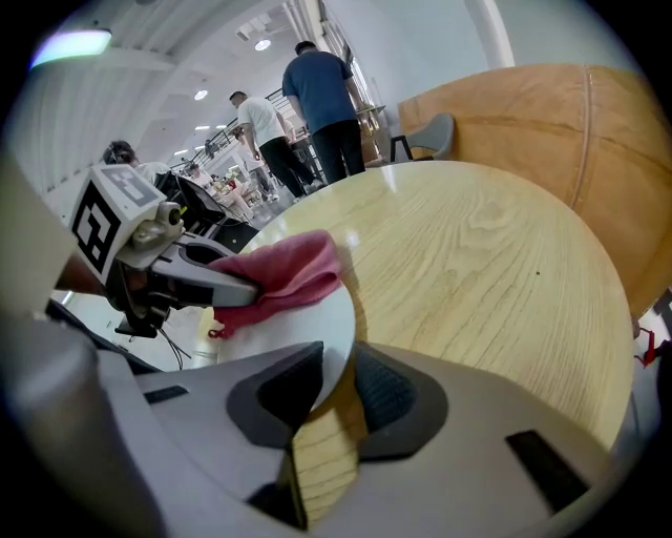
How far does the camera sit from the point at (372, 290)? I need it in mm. 138 mm
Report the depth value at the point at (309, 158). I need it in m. 2.042 m
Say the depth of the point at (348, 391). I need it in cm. 8.8 cm
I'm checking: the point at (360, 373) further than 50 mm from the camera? yes
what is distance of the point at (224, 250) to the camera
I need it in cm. 17.0 cm
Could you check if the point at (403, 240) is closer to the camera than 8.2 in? yes
